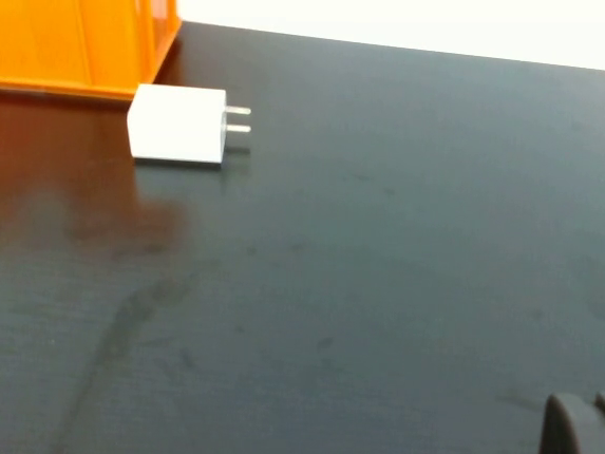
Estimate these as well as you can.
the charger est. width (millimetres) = 47
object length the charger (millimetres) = 76
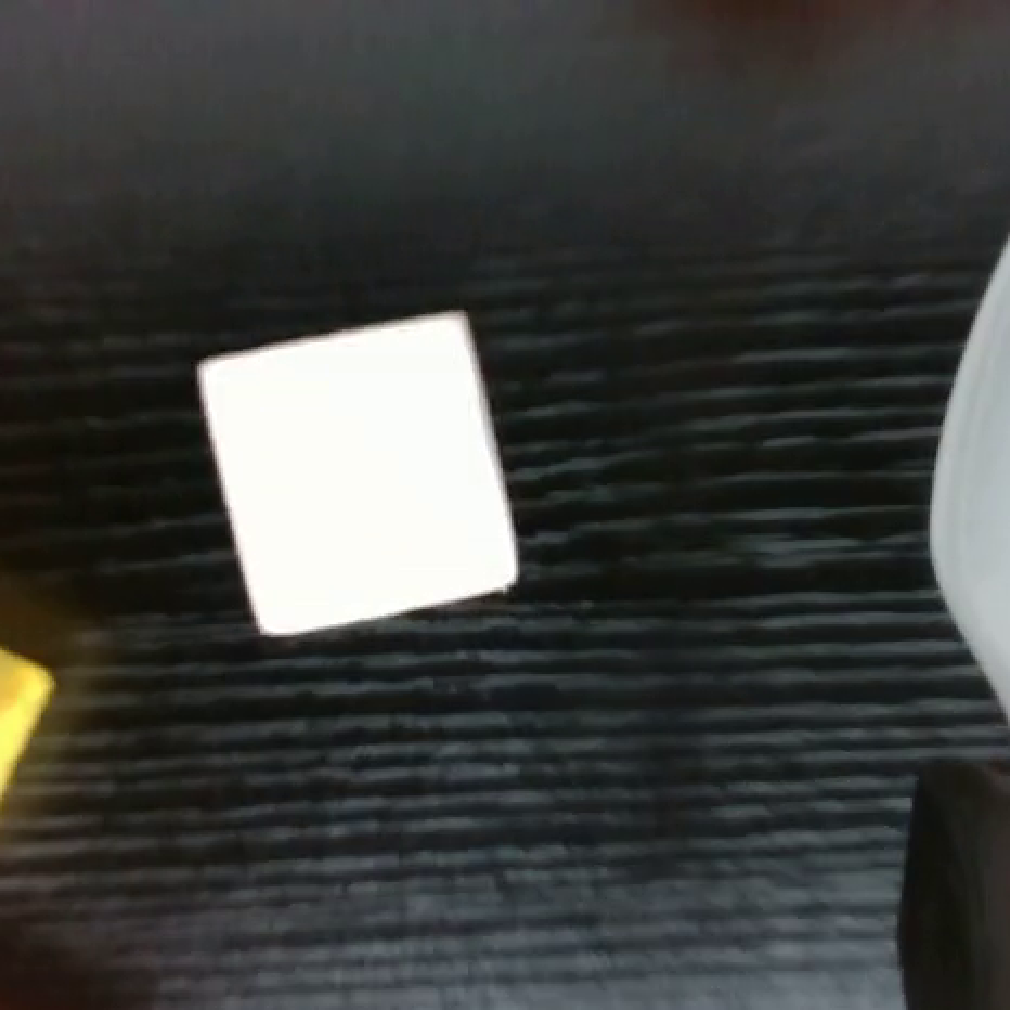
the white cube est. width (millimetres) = 37
